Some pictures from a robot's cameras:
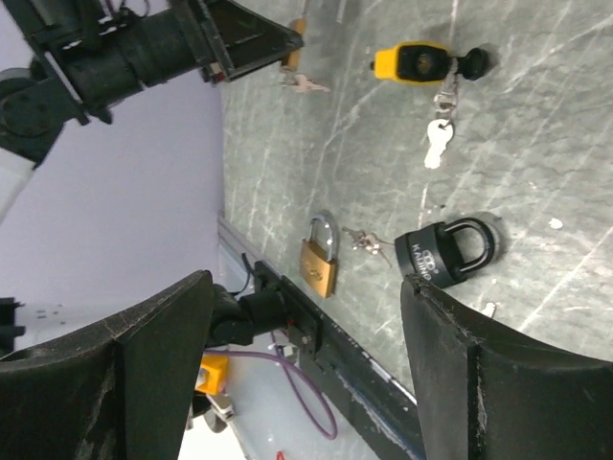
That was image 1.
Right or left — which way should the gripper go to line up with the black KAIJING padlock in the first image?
right
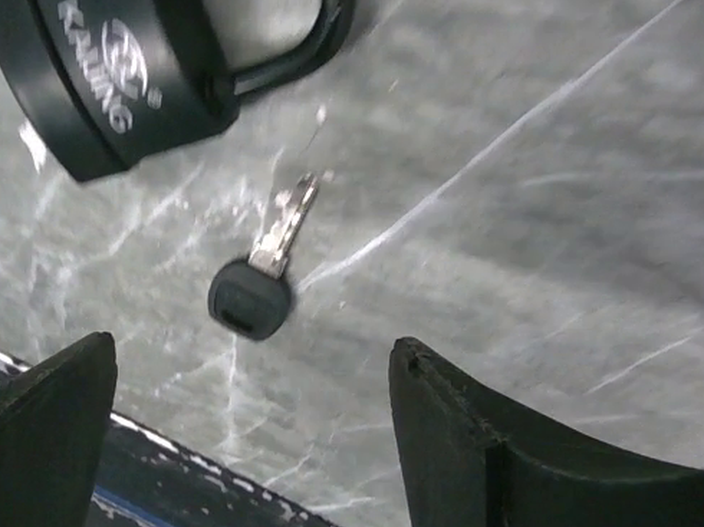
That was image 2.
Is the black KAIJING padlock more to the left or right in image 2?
left
